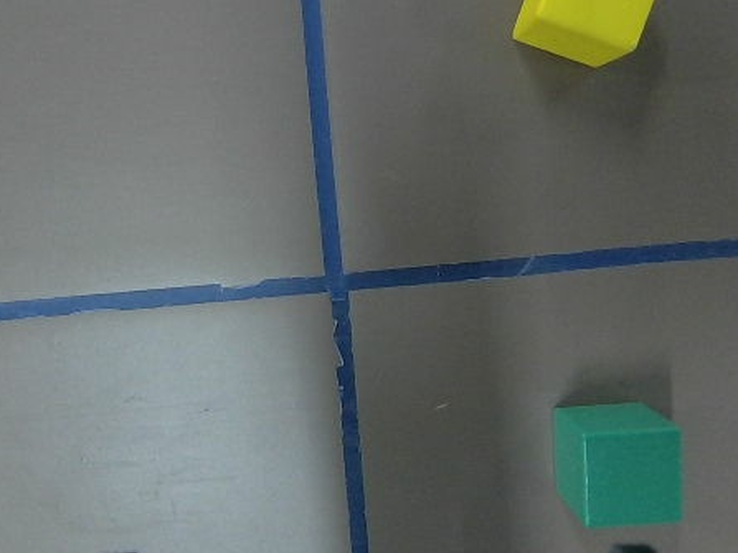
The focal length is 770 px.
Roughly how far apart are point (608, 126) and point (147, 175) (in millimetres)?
245

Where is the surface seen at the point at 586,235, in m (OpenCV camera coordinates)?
(0.116, -0.022, 0.421)

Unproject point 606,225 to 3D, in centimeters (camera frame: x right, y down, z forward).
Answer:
(12.6, -2.7, 42.1)

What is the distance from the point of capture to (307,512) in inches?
16.76

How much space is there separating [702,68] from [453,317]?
0.601 feet

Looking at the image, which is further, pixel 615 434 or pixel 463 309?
pixel 463 309

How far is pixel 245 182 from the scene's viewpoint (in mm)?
406

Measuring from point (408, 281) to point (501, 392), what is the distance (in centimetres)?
8.0

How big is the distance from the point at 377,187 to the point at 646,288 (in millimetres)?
155

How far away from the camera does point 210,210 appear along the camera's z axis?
406 millimetres

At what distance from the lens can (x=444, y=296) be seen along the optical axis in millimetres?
419

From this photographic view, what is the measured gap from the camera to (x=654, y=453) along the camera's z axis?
382mm

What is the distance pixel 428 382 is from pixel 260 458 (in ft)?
0.336

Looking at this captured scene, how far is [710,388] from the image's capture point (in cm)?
43.4

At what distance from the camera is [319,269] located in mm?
413

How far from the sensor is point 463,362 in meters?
0.423

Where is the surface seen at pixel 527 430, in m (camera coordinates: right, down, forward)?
(0.087, 0.085, 0.429)

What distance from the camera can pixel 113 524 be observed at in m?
0.419

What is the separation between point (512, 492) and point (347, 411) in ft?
0.338

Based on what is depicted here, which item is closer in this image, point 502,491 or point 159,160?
point 159,160
